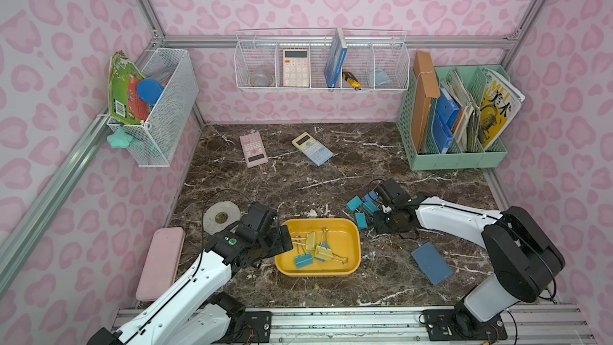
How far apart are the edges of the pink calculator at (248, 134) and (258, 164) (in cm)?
14.6
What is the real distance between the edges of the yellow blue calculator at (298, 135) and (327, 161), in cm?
16.8
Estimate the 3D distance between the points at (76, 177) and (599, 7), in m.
1.293
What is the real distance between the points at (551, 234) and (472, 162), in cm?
31.0
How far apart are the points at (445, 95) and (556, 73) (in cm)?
30.7
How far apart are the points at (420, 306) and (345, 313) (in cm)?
20.8
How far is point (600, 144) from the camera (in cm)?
72.1
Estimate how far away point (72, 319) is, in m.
0.638
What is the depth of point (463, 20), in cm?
93.9
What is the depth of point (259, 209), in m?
0.632
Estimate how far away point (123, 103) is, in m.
0.705
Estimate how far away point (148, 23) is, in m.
0.891
